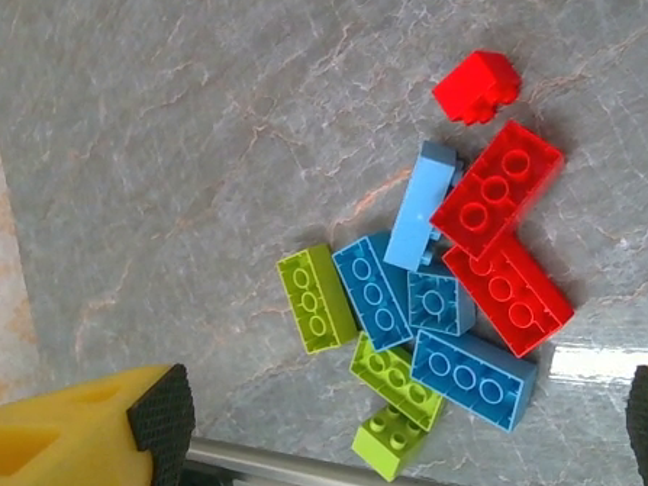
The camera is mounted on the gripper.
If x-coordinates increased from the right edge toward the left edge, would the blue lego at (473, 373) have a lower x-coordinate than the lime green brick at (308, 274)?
yes
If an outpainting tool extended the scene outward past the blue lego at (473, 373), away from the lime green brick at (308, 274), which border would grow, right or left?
right
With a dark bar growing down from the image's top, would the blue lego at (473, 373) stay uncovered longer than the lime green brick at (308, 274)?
yes
